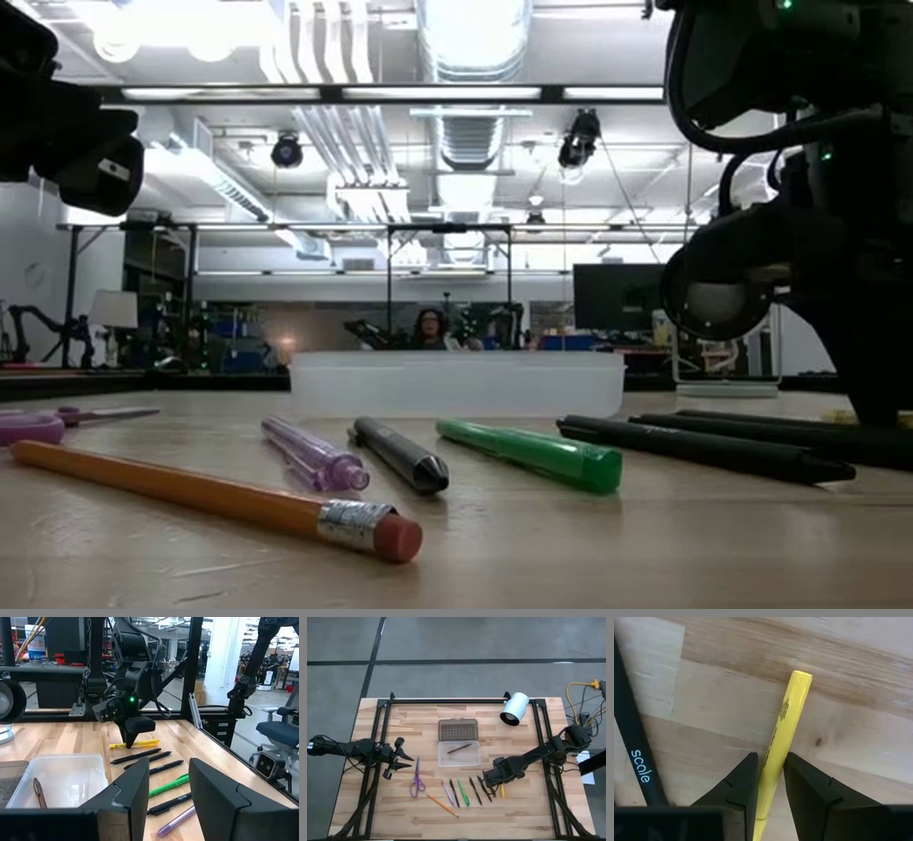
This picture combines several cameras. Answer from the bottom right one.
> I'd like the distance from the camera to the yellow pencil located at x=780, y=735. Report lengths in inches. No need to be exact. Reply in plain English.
Its depth is about 4 in.
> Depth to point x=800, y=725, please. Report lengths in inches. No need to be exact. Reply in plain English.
Point x=800, y=725 sits about 4 in away.
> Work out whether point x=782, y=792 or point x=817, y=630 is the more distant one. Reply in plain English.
Point x=782, y=792, I'd say.
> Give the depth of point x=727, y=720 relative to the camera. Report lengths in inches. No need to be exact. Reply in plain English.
Around 4 in.
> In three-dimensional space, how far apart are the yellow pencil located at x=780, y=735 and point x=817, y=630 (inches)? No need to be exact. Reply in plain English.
It's about 2 in.
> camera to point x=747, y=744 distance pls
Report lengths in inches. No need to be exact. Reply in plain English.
Depth: 4 in.
